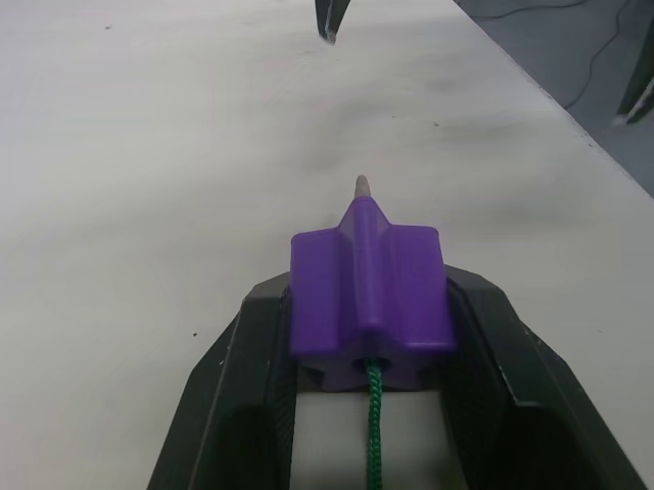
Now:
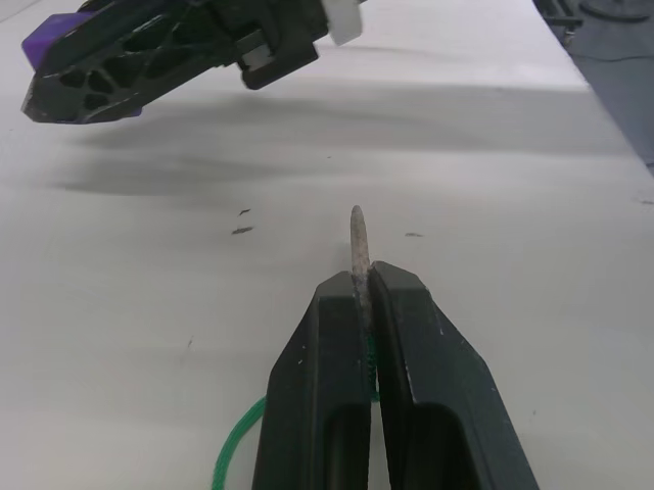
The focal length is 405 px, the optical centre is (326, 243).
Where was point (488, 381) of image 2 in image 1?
on the gripper
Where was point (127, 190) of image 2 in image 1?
out of view
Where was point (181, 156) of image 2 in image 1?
out of view
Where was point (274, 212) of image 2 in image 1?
out of view
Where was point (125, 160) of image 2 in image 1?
out of view
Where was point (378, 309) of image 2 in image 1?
on the gripper
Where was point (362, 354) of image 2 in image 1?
on the gripper
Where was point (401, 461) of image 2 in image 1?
on the gripper
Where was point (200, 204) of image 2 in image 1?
out of view
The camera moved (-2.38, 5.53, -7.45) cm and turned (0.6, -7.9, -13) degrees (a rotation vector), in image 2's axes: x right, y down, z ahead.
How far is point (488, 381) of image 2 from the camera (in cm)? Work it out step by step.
Same point in image 1: it moves with the camera, so can't triangulate
Estimated depth: about 6.3 cm
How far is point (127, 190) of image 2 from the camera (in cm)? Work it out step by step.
Same point in image 1: out of view, so can't triangulate
Estimated depth: about 16.2 cm
